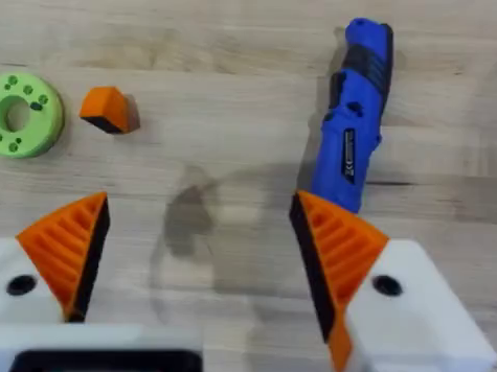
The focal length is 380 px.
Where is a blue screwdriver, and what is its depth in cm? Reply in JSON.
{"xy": [356, 115], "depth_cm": 35.0}
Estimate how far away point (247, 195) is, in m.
0.393
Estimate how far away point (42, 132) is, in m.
0.386
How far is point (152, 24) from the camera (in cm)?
40.5
